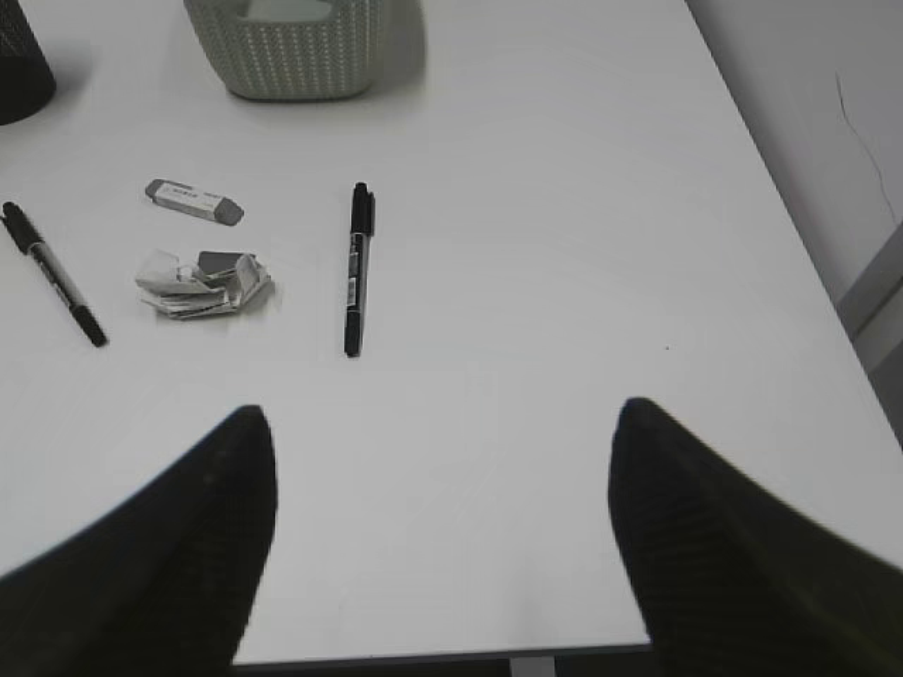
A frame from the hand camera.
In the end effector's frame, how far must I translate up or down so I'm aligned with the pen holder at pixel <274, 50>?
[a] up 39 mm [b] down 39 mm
a
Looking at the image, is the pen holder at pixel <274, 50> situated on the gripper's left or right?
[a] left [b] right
a
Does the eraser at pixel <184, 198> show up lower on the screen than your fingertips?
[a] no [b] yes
a
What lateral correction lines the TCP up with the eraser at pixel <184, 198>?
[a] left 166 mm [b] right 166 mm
a
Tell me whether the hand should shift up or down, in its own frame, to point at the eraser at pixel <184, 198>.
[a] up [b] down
b
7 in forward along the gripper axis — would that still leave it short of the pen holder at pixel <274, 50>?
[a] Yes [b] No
a
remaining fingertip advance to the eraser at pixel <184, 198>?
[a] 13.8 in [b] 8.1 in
a
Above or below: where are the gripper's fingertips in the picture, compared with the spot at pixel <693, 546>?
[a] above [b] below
a
